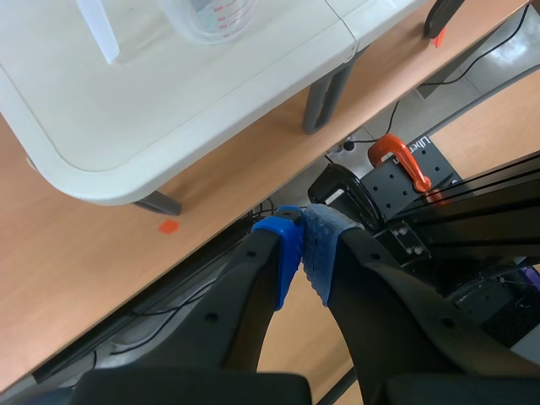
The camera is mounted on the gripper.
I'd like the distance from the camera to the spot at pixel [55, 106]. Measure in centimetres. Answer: Roughly 25.8 centimetres from the viewpoint.
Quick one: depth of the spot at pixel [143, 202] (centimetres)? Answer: I'd say 35.0 centimetres.
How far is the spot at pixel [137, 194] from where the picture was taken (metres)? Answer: Estimated at 0.265 metres.
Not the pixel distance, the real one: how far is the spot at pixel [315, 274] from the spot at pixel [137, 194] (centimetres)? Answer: I get 19.1 centimetres.
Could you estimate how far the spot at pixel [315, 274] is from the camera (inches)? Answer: I'd estimate 4.9 inches.
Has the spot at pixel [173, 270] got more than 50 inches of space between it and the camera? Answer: No.
